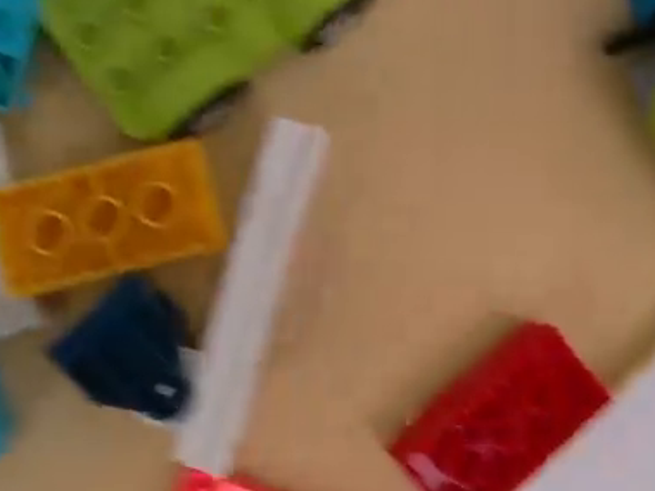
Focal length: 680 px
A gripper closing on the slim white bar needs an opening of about 1.6 cm.
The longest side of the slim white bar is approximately 9.6 cm.
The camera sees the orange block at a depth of 19.7 cm.
